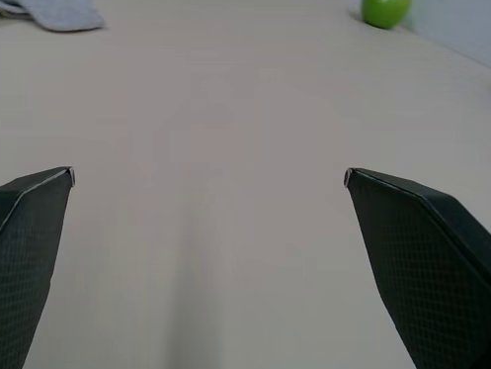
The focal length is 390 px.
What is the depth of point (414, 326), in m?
0.072
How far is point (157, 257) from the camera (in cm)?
18.4
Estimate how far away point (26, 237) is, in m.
0.072
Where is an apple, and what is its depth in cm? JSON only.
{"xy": [385, 5], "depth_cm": 62.7}
